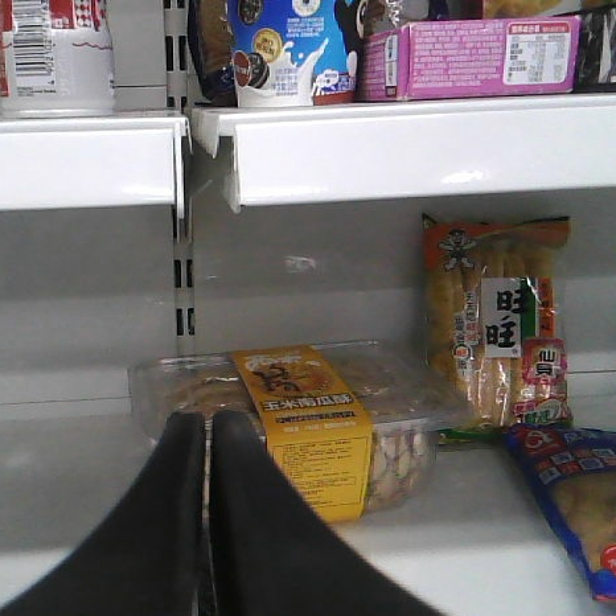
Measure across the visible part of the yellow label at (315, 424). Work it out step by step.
True span ~ 14.9 cm
Endpoints: (286, 348), (352, 518)
Span in pixels = sqrt((352 - 286)**2 + (518 - 348)**2) = 182 px
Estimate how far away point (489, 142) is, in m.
0.228
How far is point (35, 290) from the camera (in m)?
0.621
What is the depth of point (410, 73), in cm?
31.1
